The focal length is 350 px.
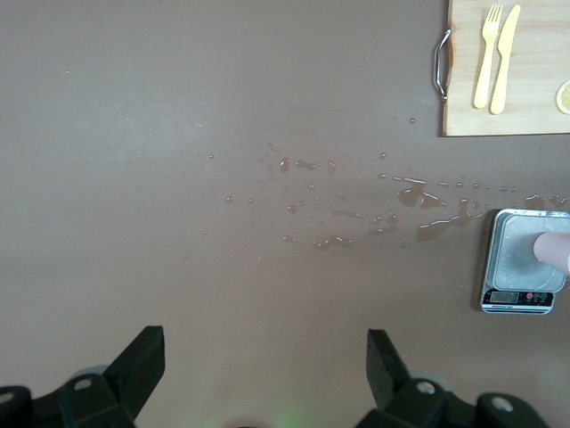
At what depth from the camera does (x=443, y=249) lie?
25.69 inches

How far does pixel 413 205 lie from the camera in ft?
2.077

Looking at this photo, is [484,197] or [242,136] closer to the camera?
[242,136]

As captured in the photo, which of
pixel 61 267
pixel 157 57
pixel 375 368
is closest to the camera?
pixel 375 368

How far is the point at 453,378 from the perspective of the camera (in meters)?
0.708

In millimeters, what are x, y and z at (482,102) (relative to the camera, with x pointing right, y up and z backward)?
(332, 197, -585)

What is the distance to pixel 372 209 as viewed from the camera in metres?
0.630

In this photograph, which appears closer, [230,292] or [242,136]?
[242,136]

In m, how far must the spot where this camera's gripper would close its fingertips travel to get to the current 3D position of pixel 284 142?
0.475

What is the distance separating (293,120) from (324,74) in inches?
3.64

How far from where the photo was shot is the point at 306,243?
0.636 metres

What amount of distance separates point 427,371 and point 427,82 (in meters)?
0.560

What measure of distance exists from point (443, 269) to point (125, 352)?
2.123ft

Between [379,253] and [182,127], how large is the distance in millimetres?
419

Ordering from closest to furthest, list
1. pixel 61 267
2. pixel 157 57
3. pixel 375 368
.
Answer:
pixel 375 368
pixel 157 57
pixel 61 267

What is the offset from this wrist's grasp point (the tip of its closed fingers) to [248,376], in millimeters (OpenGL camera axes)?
(-69, -252, -517)

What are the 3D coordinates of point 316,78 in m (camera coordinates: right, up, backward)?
(0.049, 0.234, -0.581)

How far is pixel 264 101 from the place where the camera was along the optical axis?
583 mm

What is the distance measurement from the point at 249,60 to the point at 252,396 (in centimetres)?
63.1

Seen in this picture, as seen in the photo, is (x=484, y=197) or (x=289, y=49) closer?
(x=289, y=49)

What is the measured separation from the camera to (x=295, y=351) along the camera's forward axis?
0.677 m

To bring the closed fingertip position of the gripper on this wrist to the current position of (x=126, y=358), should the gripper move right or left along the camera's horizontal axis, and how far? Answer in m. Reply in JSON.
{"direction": "left", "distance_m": 0.047}

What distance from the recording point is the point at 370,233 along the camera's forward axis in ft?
2.095

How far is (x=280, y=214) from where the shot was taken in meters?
0.622

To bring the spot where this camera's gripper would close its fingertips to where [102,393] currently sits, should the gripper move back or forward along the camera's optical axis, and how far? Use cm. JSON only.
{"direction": "back", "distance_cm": 6.5}

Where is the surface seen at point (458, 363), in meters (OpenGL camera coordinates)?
(0.349, -0.298, -0.701)

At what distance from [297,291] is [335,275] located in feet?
0.250
